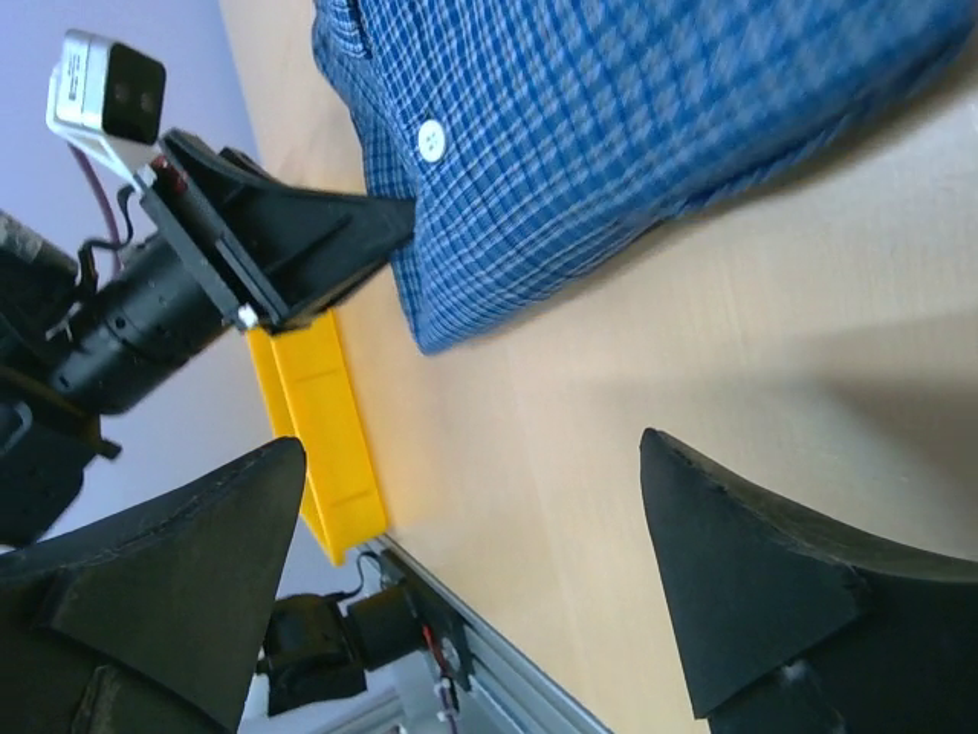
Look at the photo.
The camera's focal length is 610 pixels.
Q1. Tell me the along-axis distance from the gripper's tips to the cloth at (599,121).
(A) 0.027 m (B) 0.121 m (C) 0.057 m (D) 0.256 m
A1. (C) 0.057 m

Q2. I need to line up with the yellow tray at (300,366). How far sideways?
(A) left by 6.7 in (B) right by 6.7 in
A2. (A) left by 6.7 in

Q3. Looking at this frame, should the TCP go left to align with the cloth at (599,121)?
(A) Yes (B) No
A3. (B) No

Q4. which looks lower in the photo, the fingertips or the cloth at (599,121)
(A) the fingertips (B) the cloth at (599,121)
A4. (A) the fingertips

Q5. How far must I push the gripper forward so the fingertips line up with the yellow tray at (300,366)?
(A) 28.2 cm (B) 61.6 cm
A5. (A) 28.2 cm

